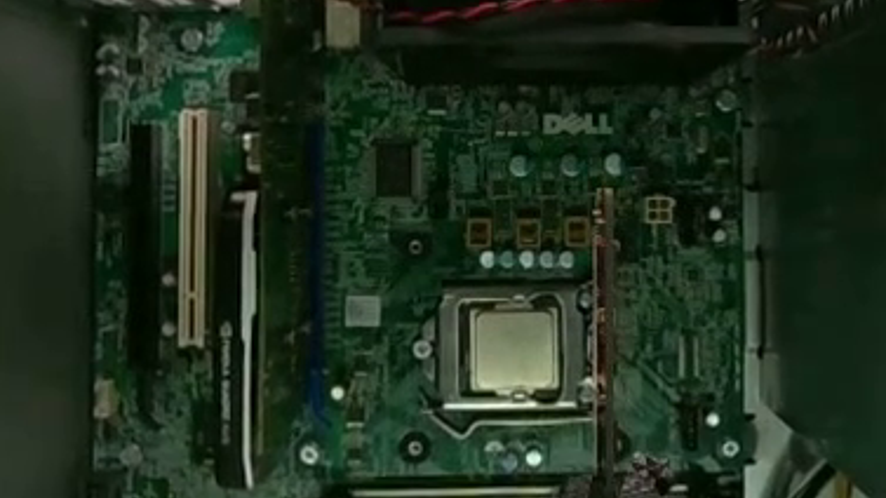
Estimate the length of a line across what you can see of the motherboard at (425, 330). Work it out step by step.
Physical size ≈ 24.1 cm
Edge pixels: (97, 338), (741, 324)
Apparent size = √((741 - 97)² + (338 - 324)²) = 644 px
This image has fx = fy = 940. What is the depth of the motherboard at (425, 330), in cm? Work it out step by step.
Depth = focal length × physical size / apparent size = 940 × 24.1 / 644 = 35.2 cm
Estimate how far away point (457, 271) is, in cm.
35.1
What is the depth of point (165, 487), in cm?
34.1
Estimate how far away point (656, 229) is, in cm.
35.5
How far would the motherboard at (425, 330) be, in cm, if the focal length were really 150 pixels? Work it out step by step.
Depth = focal length × physical size / apparent size = 150 × 24.1 / 644 = 5.6 cm
